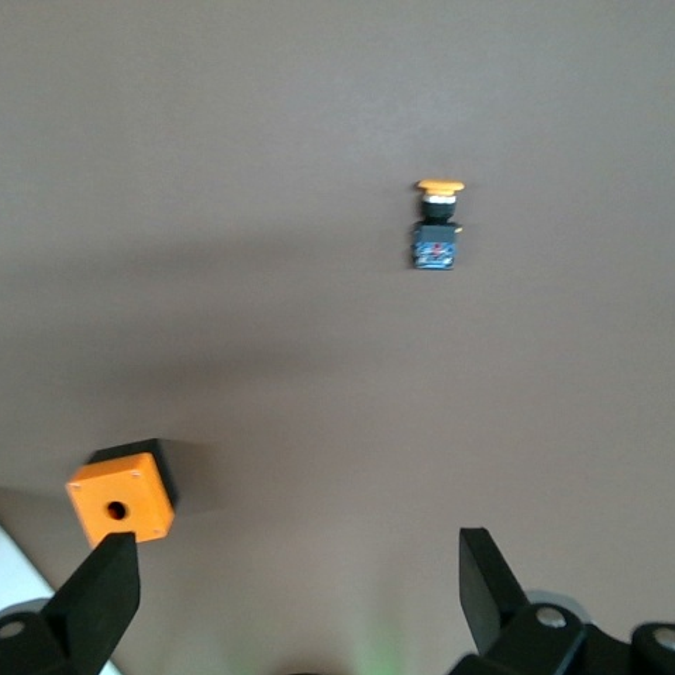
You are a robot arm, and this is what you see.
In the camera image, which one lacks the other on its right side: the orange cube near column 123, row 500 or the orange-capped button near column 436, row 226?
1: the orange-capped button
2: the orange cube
1

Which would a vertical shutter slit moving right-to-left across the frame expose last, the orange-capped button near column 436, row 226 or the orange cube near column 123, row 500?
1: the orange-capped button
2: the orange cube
2

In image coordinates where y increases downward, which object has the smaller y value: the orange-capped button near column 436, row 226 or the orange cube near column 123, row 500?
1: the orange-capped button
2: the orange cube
1

